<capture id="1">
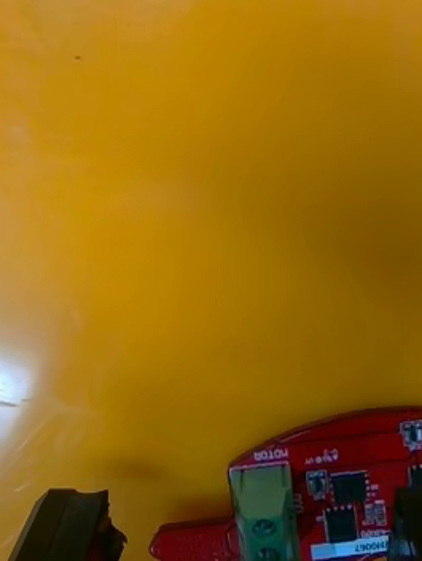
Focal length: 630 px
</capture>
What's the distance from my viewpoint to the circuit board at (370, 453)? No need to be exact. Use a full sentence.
The depth at the circuit board at (370, 453) is 11 centimeters.
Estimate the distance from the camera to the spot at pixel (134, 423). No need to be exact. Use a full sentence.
The depth at the spot at pixel (134, 423) is 11 centimeters.
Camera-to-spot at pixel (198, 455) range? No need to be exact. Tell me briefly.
The spot at pixel (198, 455) sits 12 centimeters from the camera.
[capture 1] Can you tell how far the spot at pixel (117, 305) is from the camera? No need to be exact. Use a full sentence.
The spot at pixel (117, 305) lies at roughly 11 centimeters from the camera.
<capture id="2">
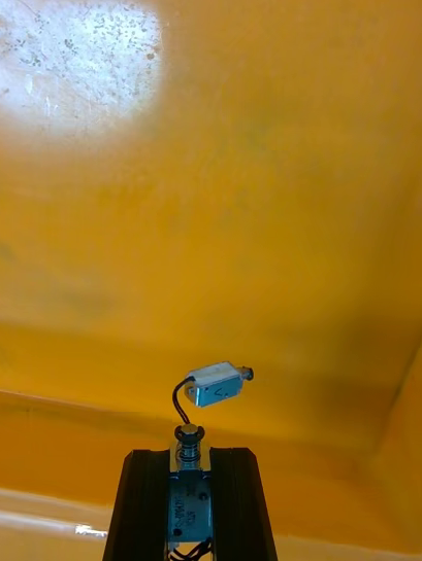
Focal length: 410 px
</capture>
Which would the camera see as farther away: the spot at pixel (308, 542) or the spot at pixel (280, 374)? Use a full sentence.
Of the spot at pixel (308, 542) and the spot at pixel (280, 374), the more remote from the camera is the spot at pixel (280, 374).
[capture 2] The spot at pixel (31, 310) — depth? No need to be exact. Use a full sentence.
The z-distance from the camera to the spot at pixel (31, 310) is 24 centimeters.
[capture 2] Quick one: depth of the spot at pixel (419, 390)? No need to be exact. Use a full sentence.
The spot at pixel (419, 390) has a depth from the camera of 24 centimeters.
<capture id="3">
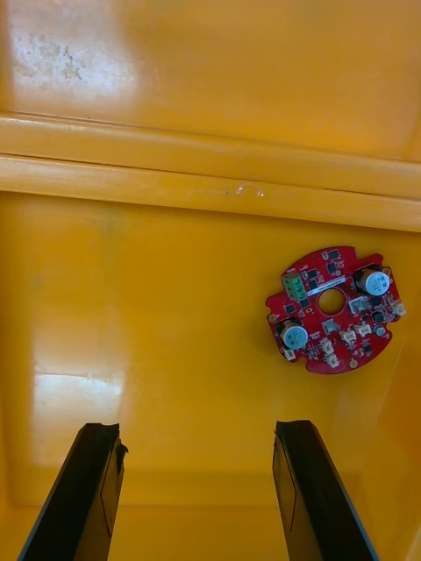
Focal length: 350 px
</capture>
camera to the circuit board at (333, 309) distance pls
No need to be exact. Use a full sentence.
The distance from the camera to the circuit board at (333, 309) comes out to 24 centimeters.
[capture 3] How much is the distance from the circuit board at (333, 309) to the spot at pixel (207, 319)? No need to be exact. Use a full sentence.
As the crow flies, the circuit board at (333, 309) to the spot at pixel (207, 319) is 9 centimeters.
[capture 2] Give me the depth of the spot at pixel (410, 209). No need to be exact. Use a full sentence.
The spot at pixel (410, 209) appears at a camera distance of 22 centimeters.
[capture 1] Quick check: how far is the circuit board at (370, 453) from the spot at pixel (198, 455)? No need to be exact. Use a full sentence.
Measured point to point, the circuit board at (370, 453) and the spot at pixel (198, 455) are 3 centimeters apart.
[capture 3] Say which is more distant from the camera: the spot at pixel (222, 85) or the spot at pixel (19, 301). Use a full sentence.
Of the spot at pixel (222, 85) and the spot at pixel (19, 301), the one with the larger depth is the spot at pixel (19, 301).
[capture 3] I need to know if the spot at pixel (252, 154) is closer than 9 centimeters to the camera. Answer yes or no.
No
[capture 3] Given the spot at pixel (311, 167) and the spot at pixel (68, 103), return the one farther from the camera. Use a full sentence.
Between the spot at pixel (311, 167) and the spot at pixel (68, 103), the object deeper in the scene is the spot at pixel (68, 103).
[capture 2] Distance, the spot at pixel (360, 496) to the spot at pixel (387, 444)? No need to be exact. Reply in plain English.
Straight-line distance, the spot at pixel (360, 496) to the spot at pixel (387, 444): 4 centimeters.
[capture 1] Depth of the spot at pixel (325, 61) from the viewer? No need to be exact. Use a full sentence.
The distance from the camera to the spot at pixel (325, 61) comes out to 9 centimeters.
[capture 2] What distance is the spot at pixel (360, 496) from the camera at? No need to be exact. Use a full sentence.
Looking through the camera, the spot at pixel (360, 496) is about 24 centimeters away.
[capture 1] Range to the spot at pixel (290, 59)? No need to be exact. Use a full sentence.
The distance between the lens and the spot at pixel (290, 59) is 9 centimeters.
